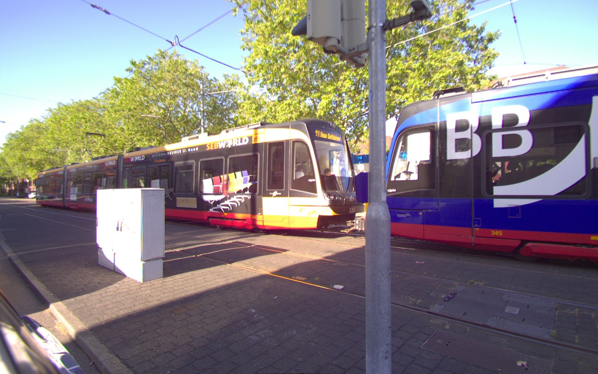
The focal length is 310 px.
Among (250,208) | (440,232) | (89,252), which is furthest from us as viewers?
(250,208)

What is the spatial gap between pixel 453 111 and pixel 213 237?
7068mm

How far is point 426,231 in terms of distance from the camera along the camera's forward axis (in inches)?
261

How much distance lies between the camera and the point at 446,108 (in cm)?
634

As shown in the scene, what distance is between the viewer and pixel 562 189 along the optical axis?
5266 mm

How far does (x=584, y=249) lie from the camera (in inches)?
200

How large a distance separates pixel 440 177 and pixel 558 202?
1.98m

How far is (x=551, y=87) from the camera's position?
5.37 metres

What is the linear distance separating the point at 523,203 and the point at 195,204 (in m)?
9.74

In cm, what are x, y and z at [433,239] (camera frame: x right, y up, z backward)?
(294, -110, -656)

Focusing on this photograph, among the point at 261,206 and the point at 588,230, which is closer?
the point at 588,230

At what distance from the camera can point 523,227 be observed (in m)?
5.56

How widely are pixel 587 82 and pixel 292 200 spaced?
627 cm

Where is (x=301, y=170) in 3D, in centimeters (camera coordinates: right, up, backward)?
(19, 39, -840)

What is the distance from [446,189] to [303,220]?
357cm

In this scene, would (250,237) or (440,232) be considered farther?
(250,237)

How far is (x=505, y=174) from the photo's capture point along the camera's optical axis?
18.7 feet

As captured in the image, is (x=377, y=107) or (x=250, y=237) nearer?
(x=377, y=107)

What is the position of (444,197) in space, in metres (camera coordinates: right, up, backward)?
(3.08, -0.24, -6.37)

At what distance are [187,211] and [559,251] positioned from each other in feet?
35.2

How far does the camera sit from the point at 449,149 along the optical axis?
21.2 ft

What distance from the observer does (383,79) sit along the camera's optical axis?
1.93m

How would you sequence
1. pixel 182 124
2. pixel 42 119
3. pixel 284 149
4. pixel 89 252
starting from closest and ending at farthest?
pixel 89 252 < pixel 284 149 < pixel 182 124 < pixel 42 119
